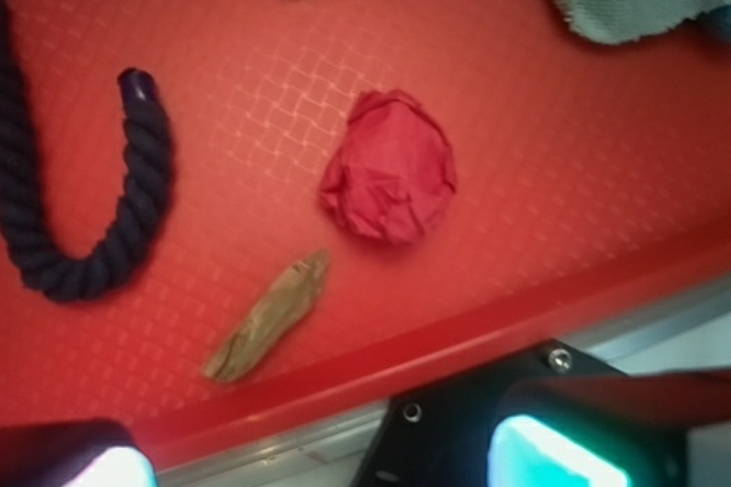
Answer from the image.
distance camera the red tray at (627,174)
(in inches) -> 7.4 in.
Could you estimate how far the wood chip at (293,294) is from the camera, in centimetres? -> 17.3 cm.
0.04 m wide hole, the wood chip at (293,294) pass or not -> Yep.
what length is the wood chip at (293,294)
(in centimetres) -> 6.3 cm.
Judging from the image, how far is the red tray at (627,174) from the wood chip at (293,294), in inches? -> 5.9 in.
